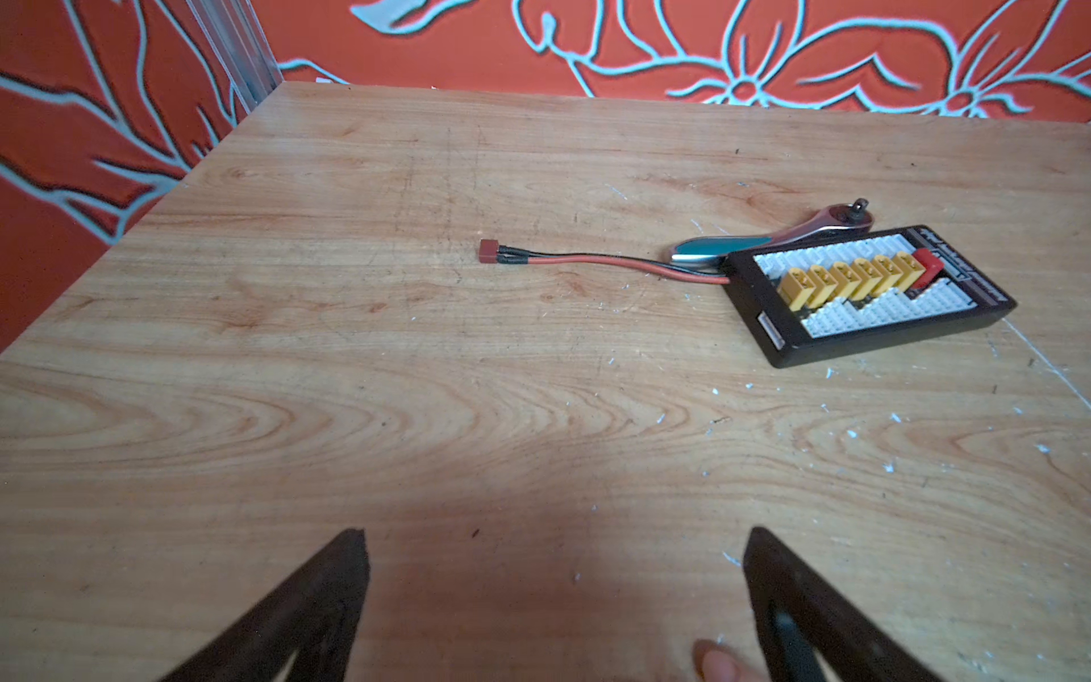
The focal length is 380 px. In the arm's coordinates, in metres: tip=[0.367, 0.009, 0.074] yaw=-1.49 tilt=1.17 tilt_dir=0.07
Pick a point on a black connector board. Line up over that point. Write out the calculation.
Black connector board: at (835, 328)
Spot straight below the gripper: (548, 587)
Offset right in the image ≈ 0.145 m
Offset up in the image ≈ 0.103 m
Image right, in the arm's axes = (cos(yaw), sin(yaw)) = (cos(-1.49), sin(-1.49)) = (0.081, -0.997)
Image up, in the arm's axes = (-sin(yaw), cos(yaw)) = (0.997, 0.081)
Move = offset right × image right + offset up × image up = 0.145 × (0.081, -0.997) + 0.103 × (0.997, 0.081) = (0.114, -0.136) m
New position = tip + move = (0.367, 0.009) + (0.114, -0.136) = (0.481, -0.127) m
Distance to move = √(0.114² + (-0.136)²) = 0.177 m
Lined up before moving (within 0.02 m)? 0.177 ≥ 0.02, so no
